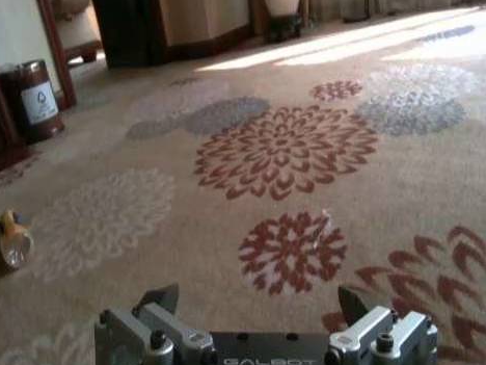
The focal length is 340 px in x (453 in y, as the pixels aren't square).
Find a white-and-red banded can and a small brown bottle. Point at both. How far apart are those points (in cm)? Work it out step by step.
White-and-red banded can: at (37, 100), depth ≈ 157.3 cm
Small brown bottle: at (12, 239), depth ≈ 77.9 cm
Offset across the image ≈ 57.2 cm
Depth offset = 157.3 - 77.9 = 79.4 cm
Straight-line distance = √(offset across the image² + depth offset²) = √(57.2² + 79.4²) = 97.9 cm
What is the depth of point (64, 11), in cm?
354.0
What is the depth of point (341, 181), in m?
0.826
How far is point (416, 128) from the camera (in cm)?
97.3
